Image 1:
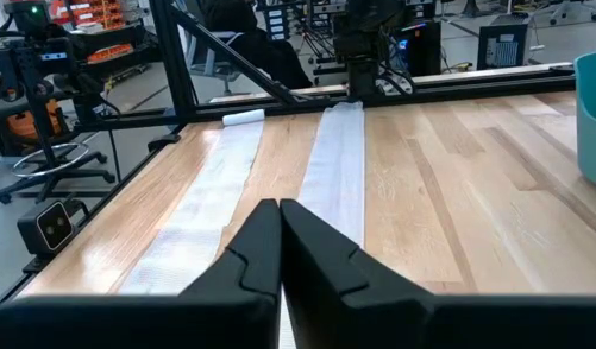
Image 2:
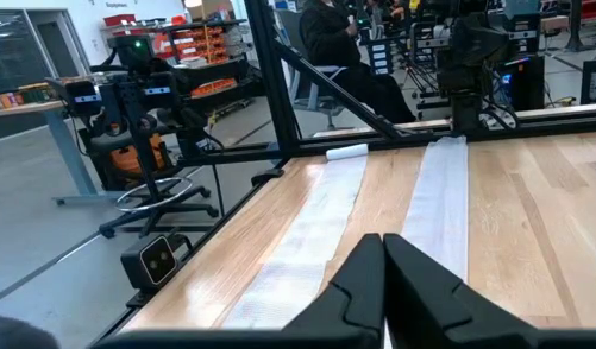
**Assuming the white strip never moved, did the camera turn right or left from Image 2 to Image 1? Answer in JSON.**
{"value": "right"}

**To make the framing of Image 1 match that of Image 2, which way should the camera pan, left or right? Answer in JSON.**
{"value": "left"}

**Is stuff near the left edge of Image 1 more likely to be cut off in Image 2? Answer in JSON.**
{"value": "no"}

